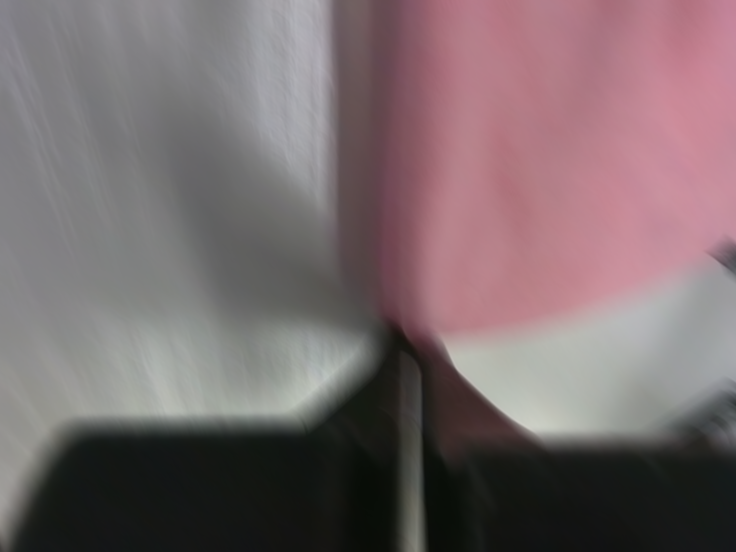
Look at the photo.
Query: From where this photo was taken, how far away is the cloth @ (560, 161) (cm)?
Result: 12.9
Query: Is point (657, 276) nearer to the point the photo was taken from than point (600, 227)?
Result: No
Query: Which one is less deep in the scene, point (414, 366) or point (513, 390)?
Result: point (414, 366)
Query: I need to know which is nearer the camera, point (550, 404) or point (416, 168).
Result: point (416, 168)
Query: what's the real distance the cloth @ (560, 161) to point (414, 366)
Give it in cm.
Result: 6.7
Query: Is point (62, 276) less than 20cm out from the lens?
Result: Yes
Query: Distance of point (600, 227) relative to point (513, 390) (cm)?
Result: 9.3
